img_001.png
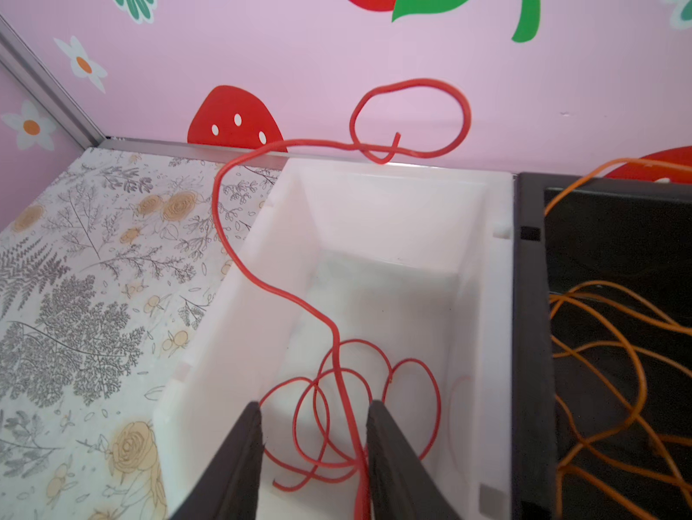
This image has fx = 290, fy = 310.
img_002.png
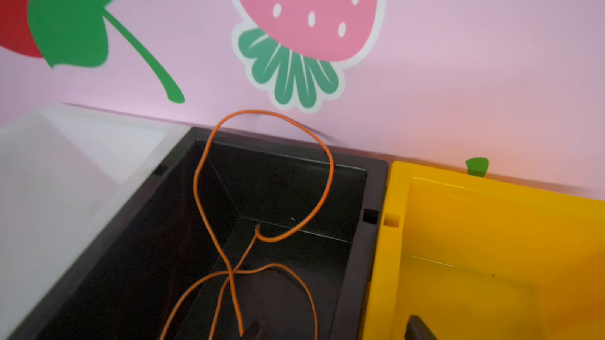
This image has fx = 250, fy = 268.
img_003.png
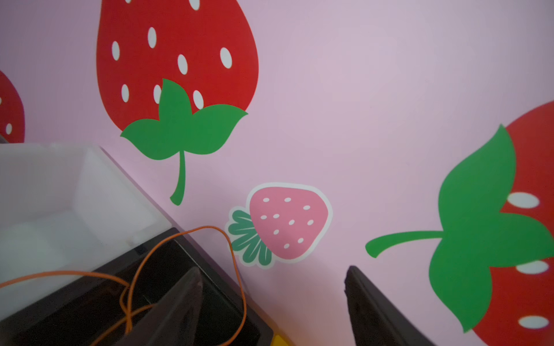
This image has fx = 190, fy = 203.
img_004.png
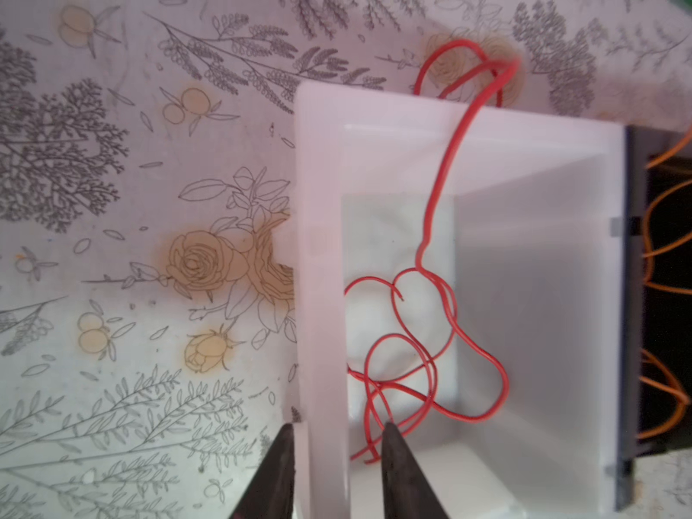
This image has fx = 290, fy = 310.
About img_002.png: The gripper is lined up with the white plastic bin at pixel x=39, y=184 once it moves 20.7cm to the left and 1.0cm up.
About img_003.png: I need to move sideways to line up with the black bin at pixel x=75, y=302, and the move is 11.0cm to the left.
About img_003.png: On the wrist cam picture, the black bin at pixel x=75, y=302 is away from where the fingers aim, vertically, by 2.5cm down.
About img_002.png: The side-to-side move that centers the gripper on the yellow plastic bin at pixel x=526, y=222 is 9.9cm to the right.
